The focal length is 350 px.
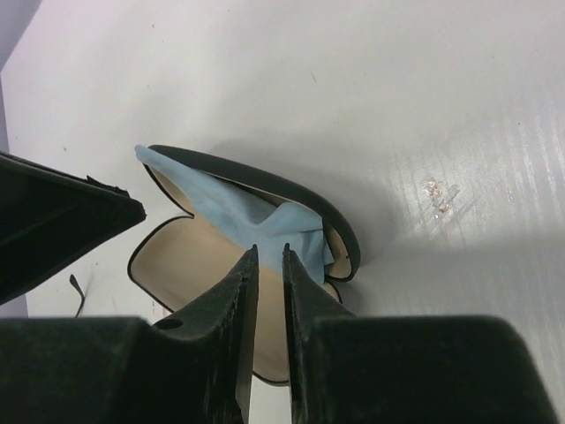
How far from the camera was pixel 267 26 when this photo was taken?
0.21 m

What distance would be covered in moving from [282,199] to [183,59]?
0.17 meters

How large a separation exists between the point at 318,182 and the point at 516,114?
0.10 meters

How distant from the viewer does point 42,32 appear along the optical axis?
0.45 m

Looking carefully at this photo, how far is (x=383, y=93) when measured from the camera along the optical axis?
171 mm

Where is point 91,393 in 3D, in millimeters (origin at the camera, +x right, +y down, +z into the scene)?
(-17, 16, 30)

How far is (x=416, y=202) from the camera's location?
0.16 meters

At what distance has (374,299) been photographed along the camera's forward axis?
178 millimetres

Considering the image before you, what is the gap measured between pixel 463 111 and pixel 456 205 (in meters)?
0.04

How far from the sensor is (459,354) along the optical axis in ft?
0.10

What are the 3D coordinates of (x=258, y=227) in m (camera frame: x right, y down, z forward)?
(-0.014, 0.007, 0.177)

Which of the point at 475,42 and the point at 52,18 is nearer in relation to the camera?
the point at 475,42

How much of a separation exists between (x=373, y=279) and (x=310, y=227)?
47 millimetres

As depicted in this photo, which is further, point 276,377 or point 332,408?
point 276,377

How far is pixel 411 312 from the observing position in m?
0.17

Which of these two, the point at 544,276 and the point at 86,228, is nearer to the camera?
the point at 544,276

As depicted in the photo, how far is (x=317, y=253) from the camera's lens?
0.553 ft

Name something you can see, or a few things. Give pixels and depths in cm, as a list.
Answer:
- blue cloth (238,212): 18.1 cm
